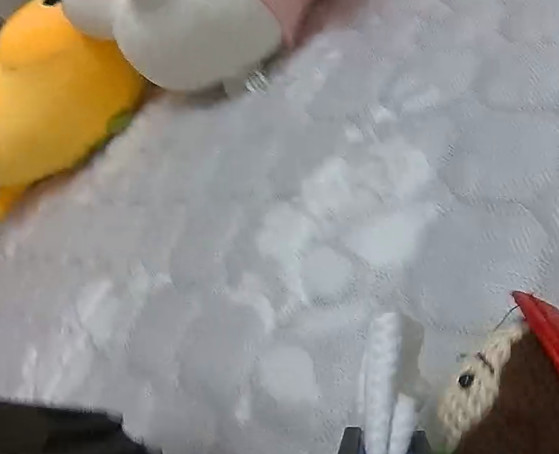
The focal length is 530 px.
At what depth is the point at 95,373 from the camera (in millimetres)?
379

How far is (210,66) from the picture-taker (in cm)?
48.5

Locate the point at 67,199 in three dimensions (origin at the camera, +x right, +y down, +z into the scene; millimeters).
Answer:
(-275, -44, 654)

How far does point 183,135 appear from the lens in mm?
525

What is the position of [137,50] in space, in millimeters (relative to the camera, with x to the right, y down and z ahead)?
(-141, -172, 485)

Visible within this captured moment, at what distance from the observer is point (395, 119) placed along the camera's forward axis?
0.34 meters

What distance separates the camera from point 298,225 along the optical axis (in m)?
0.33

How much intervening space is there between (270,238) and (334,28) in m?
0.25

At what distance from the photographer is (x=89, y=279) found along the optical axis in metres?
0.47

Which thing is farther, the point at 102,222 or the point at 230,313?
the point at 102,222

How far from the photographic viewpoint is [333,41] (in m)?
0.46

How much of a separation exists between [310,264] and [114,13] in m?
0.35

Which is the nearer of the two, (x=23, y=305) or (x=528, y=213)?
(x=528, y=213)

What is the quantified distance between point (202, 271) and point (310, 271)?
97 mm

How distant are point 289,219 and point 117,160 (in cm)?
34.4

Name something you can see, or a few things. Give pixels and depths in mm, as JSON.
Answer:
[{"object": "folded white cloth", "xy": [389, 365], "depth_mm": 130}, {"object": "yellow plush", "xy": [28, 107], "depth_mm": 587}, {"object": "doll", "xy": [523, 408], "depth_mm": 133}, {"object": "quilted mattress", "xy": [451, 157], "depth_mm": 287}]

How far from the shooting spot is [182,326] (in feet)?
1.12

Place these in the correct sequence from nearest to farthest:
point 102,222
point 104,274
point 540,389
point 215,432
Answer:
point 540,389 < point 215,432 < point 104,274 < point 102,222
